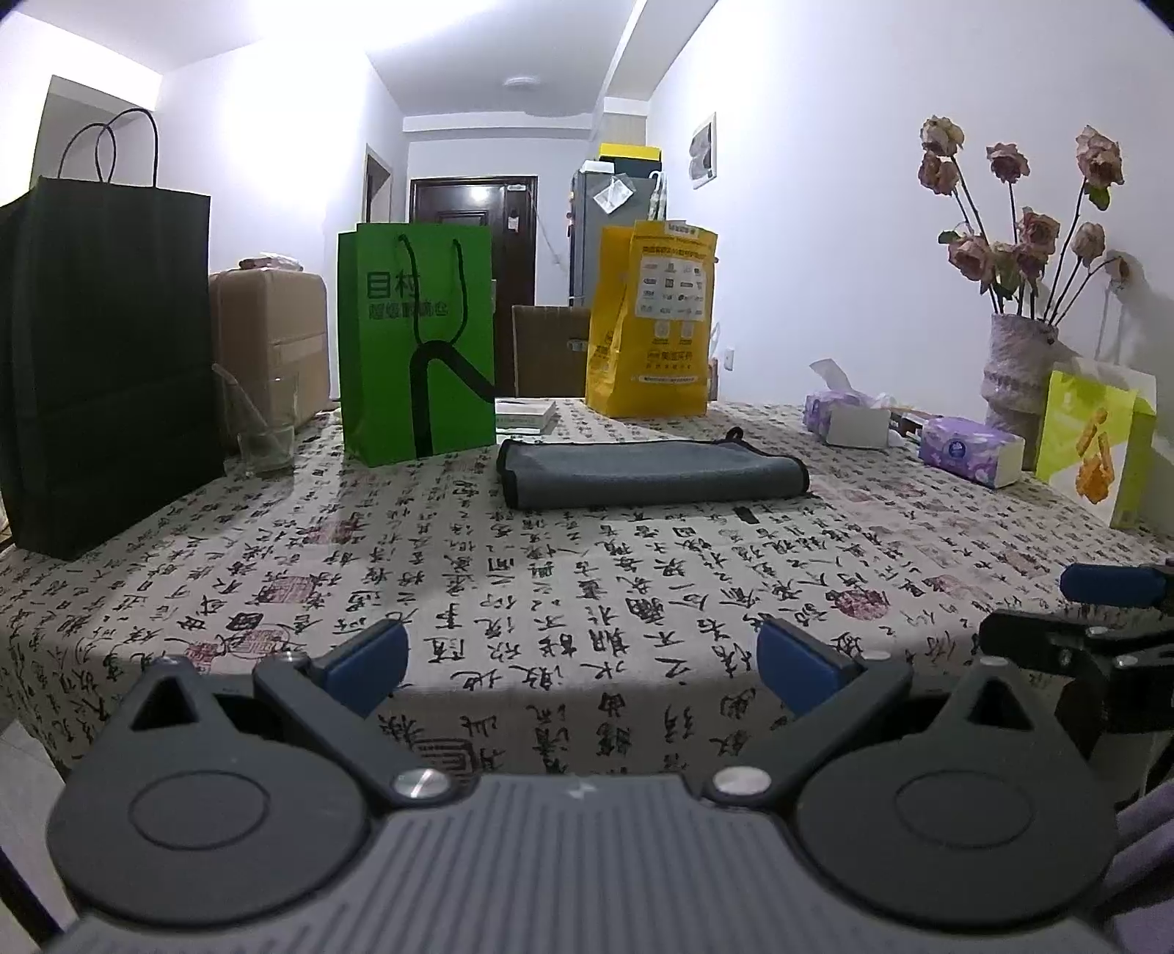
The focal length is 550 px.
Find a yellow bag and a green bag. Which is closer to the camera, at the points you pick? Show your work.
Yellow bag: pixel (654, 293), depth ≈ 77.0 cm
Green bag: pixel (413, 286), depth ≈ 55.2 cm
Depths: 55.2 < 77.0
Answer: green bag
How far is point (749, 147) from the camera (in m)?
1.82
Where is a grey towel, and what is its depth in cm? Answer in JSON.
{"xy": [650, 472], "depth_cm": 51.0}
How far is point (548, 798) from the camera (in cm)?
5.6
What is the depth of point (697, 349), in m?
0.83
